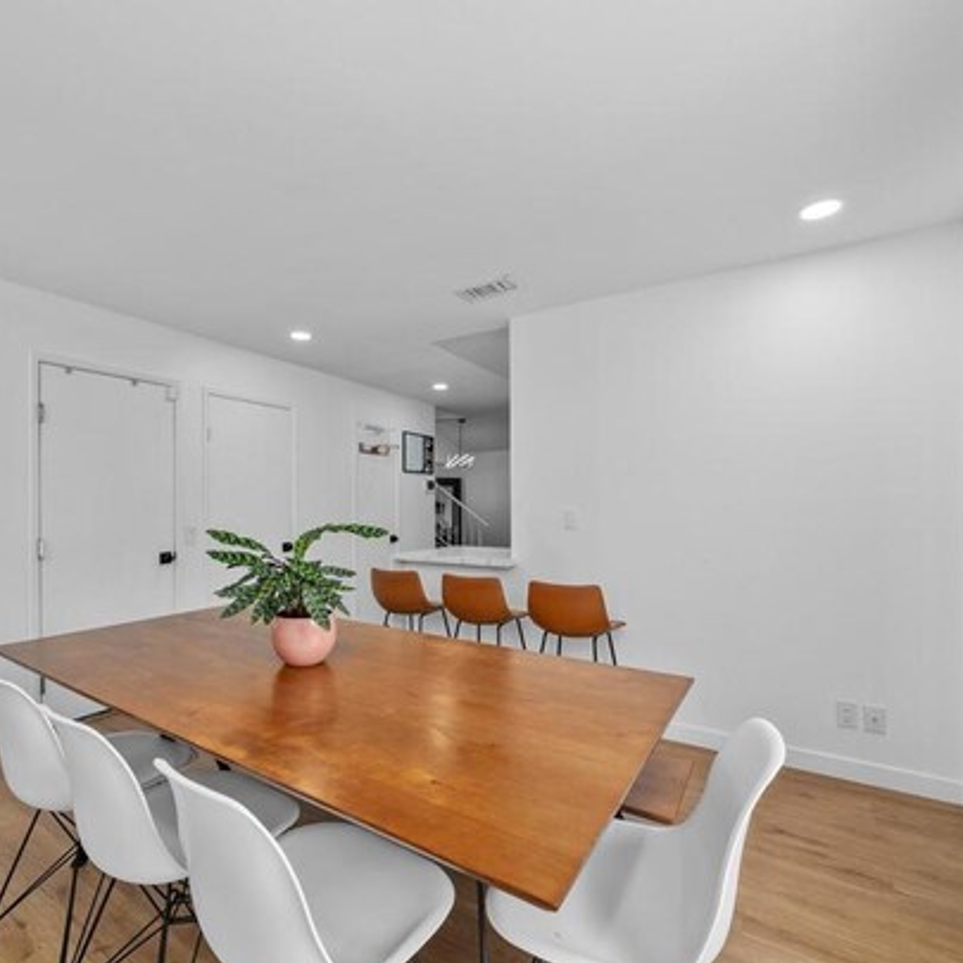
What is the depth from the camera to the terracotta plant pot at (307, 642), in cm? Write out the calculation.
Edge pixels: (270, 638), (337, 638)
Real size across the line of sight ≈ 21.6 cm
Apparent size = 337 - 270 = 67 px
Focal length ≈ 550 px
Depth = focal length · real size / apparent size = 550 · 21.6 / 67 = 177.3 cm
